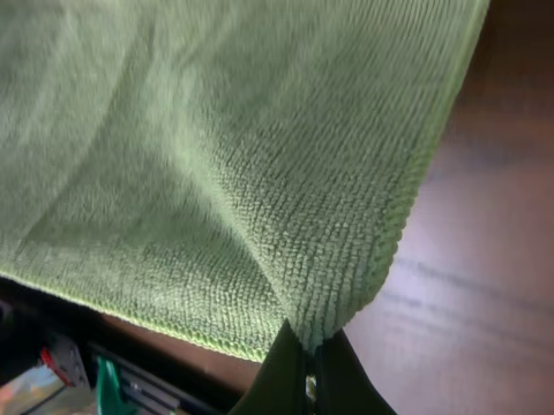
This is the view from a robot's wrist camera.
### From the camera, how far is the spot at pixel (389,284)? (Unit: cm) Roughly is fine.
19 centimeters

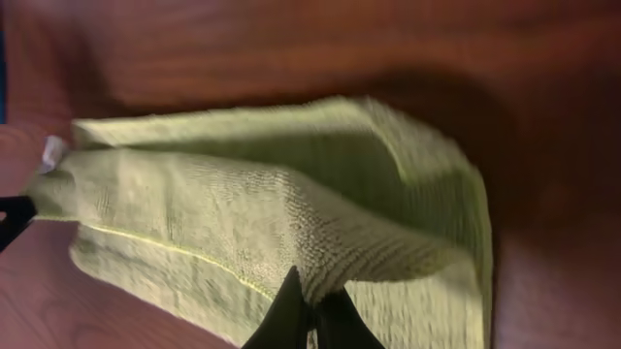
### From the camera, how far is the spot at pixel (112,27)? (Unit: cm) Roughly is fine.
24 centimeters

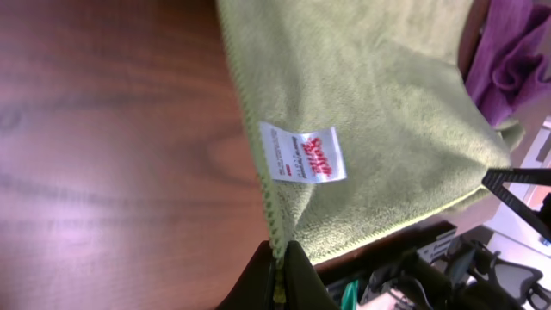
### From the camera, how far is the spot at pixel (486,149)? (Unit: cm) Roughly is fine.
27 centimeters

